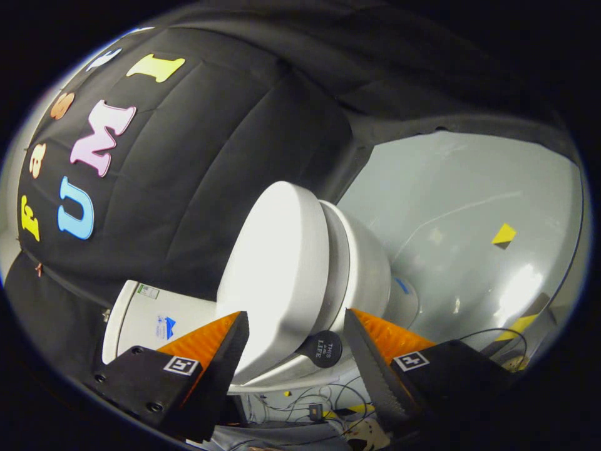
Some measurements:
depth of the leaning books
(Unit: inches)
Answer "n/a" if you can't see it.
n/a

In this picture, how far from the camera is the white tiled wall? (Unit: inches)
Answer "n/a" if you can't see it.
n/a

I want to know how far the seat is from the camera. (Unit: inches)
Answer "n/a" if you can't see it.
7.0

Give a pixel on the black quilted booth wall, and its distance along the optical axis in inches. Answer "n/a" if you can't see it.
[190, 188], 25.9 inches

dist the spot at [404, 248] to the white tank located at [152, 319]? (Unit: inches)
Answer "n/a" if you can't see it.
23.0

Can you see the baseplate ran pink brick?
nope

